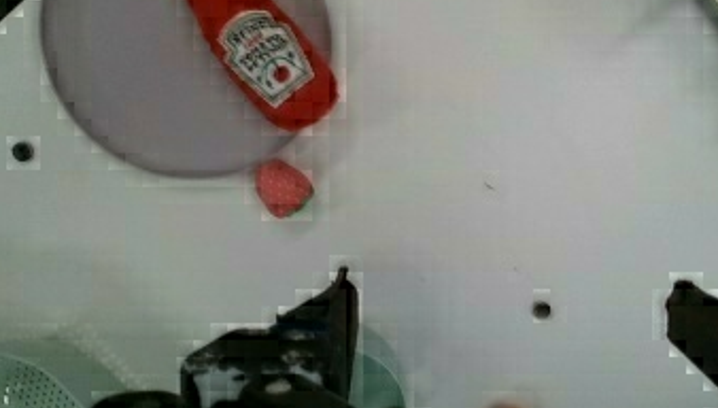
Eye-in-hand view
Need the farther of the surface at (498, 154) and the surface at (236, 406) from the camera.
The surface at (498, 154)
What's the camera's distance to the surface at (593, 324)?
Approximately 56.5 centimetres
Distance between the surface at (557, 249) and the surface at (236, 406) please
Approximately 50.4 centimetres
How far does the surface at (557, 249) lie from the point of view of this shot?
Approximately 57.0 centimetres
